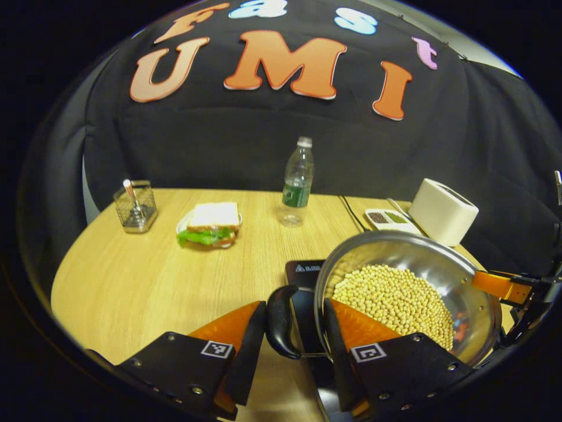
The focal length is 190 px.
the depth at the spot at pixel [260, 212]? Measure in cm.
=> 47.9 centimeters
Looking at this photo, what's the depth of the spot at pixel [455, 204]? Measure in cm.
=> 31.4 centimeters
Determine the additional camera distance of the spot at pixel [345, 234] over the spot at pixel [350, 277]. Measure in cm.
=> 22.0 centimeters
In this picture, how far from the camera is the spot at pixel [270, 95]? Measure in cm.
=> 47.2 centimeters
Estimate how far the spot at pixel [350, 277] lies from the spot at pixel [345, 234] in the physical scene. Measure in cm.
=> 23.2 centimeters
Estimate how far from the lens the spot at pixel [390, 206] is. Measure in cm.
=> 58.0 centimeters
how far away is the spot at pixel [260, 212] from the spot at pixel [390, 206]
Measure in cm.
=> 44.8 centimeters
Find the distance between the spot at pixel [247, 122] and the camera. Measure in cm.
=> 52.2 centimeters
